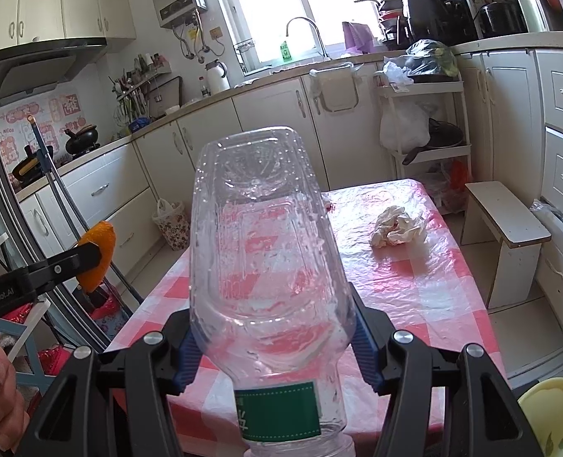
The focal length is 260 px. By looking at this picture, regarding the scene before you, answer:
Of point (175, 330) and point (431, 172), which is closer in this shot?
point (175, 330)

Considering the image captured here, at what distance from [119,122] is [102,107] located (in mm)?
227

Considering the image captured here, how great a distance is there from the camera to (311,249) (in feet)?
0.319

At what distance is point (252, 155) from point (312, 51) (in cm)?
176.6

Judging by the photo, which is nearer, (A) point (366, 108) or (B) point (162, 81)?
(A) point (366, 108)

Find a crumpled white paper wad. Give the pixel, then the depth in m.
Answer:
(397, 226), 0.345 m

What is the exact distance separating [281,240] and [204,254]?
3.1 cm

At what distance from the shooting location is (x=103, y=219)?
1.156 metres

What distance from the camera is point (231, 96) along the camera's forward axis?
1.170 metres

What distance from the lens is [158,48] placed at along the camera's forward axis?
4.827 feet

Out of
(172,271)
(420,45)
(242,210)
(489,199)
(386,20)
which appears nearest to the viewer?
(242,210)

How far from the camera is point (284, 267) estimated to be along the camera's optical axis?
0.094 metres

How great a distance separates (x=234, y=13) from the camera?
4.517 ft

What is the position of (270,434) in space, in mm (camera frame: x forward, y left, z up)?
(67, 3, -71)

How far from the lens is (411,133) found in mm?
849

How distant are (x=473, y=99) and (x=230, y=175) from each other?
113.9 centimetres

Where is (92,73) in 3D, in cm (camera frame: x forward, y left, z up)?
(141.8, 159.9, 131.7)

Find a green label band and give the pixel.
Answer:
[279,412]

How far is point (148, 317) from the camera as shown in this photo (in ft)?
1.151
